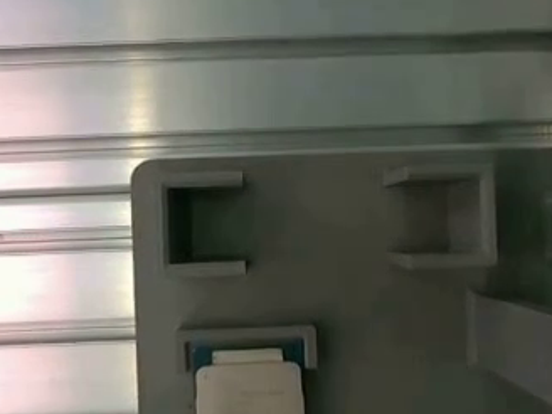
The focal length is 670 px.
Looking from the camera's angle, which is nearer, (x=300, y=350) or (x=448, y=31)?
(x=300, y=350)

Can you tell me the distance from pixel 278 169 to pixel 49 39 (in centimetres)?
11.3

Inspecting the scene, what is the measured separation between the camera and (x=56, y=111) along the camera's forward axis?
0.28m

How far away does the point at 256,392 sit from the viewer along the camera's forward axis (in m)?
0.27

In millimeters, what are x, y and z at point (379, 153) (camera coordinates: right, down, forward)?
(44, -22, 284)

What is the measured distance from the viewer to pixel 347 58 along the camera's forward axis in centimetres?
29.1

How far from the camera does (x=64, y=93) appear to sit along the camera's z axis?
285mm

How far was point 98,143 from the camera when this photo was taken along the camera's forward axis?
11.27 inches

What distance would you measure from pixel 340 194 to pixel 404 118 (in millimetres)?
45

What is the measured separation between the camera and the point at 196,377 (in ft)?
0.87

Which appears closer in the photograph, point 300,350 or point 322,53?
point 300,350

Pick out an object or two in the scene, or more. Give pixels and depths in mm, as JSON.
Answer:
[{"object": "ribbed aluminium table", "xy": [233, 5], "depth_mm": 289}]

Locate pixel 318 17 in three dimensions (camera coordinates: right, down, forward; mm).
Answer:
(19, -82, 290)

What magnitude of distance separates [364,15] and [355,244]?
10.0cm

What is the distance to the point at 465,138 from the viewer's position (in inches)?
11.56

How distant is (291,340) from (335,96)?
10.6 centimetres

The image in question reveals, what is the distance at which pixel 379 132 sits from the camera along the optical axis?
292 mm
